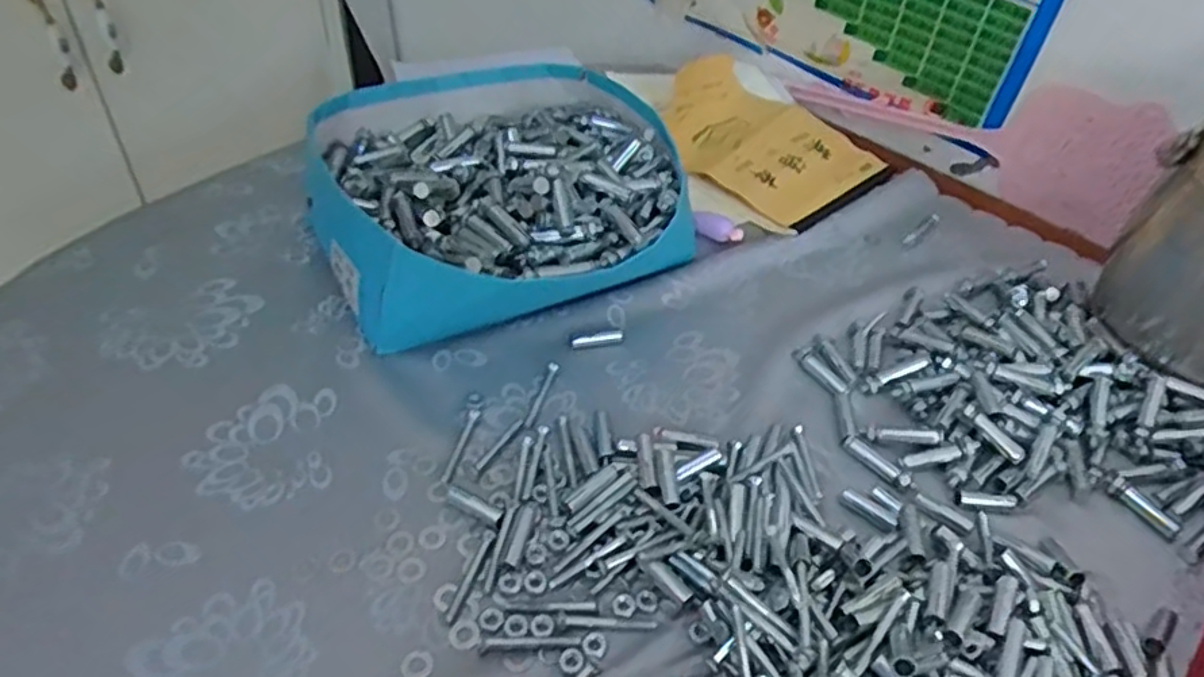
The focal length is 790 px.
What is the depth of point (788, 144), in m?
0.805
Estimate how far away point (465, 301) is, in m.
0.611
